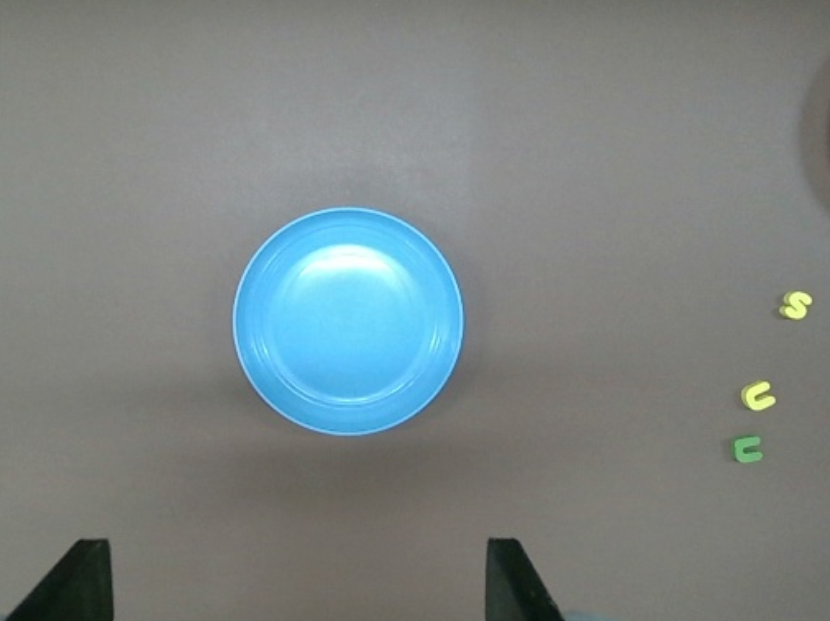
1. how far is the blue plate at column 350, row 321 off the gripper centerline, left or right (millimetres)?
Right: 17 mm
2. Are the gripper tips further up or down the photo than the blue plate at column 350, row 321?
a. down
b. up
a
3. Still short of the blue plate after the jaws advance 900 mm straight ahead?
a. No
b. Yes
a
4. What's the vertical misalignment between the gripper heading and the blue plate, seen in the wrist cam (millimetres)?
Up: 18 mm
